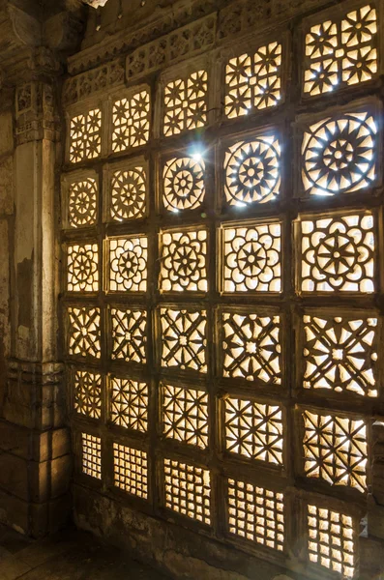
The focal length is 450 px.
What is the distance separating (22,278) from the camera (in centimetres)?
356

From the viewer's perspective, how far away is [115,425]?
3.23 metres

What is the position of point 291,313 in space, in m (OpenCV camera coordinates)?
(0.54, 0.13, 2.42)

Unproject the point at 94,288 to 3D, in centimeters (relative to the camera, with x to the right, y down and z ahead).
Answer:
(-73, -1, 332)

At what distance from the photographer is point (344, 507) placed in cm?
229

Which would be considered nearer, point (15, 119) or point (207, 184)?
point (207, 184)

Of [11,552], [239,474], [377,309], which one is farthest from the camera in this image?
[11,552]

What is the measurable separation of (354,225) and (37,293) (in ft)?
7.84

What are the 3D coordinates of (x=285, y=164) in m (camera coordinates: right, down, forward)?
(0.51, -0.69, 2.44)

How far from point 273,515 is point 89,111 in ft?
9.91

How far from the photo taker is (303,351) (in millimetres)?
2410

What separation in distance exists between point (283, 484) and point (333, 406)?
0.56 meters

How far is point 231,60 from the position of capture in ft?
8.79

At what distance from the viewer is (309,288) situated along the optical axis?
2420 mm

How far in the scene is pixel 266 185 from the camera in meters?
2.51

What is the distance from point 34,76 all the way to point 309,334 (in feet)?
9.32

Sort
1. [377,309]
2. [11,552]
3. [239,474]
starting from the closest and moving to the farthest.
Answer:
[377,309], [239,474], [11,552]

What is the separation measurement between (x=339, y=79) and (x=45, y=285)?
2468 millimetres

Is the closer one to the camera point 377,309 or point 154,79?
point 377,309

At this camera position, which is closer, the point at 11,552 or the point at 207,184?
the point at 207,184

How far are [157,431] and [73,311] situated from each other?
3.77ft

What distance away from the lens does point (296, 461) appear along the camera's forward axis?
2441 millimetres

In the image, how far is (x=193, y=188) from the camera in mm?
2795
